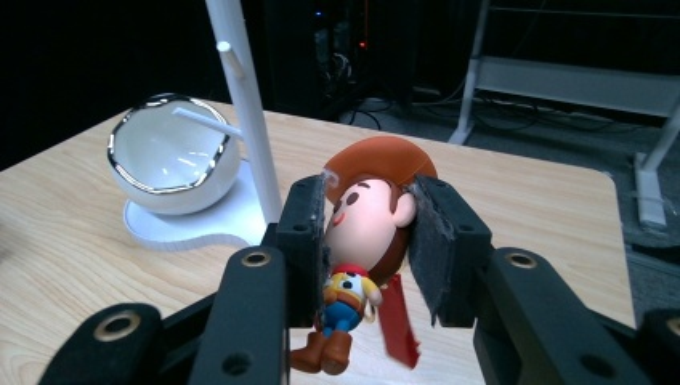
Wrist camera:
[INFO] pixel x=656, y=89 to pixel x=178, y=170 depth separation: 85.7 cm
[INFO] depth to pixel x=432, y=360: 26.4 cm
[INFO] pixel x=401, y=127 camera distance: 183.6 cm
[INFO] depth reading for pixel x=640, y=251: 111.9 cm
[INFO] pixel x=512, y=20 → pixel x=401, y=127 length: 68.6 cm
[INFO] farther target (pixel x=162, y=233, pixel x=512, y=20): Pixel x=512, y=20
